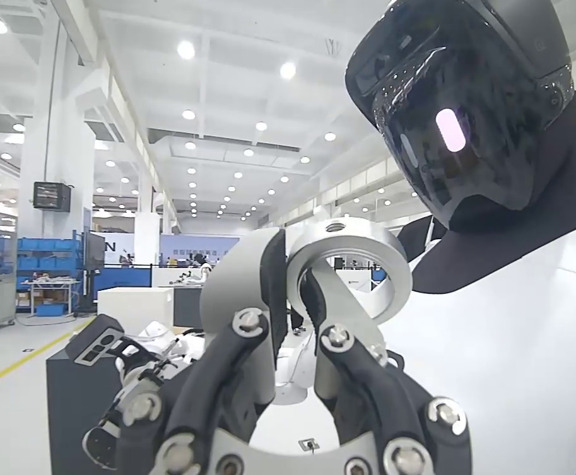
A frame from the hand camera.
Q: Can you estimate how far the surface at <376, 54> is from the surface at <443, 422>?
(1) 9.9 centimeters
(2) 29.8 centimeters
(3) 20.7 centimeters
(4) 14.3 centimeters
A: 2
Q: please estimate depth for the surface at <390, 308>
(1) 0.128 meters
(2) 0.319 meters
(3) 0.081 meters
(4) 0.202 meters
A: 1
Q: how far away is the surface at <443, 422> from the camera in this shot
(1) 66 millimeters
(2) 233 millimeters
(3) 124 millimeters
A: 1
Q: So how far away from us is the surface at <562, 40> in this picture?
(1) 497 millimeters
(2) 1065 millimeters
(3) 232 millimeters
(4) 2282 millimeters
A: 3
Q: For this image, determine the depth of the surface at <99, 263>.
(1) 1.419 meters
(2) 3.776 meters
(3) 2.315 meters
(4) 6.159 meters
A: 4
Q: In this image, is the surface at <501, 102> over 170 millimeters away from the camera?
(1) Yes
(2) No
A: 1
